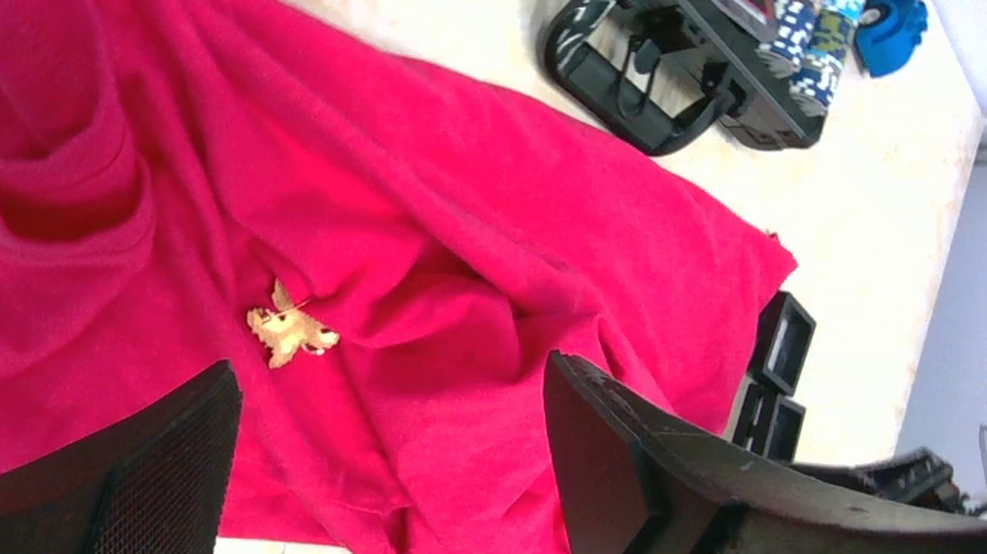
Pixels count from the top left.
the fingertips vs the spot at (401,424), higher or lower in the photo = higher
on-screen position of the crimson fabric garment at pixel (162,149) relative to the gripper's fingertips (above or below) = above
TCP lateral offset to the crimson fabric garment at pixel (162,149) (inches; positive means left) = 3.2
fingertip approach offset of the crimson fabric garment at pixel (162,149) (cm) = 9.6
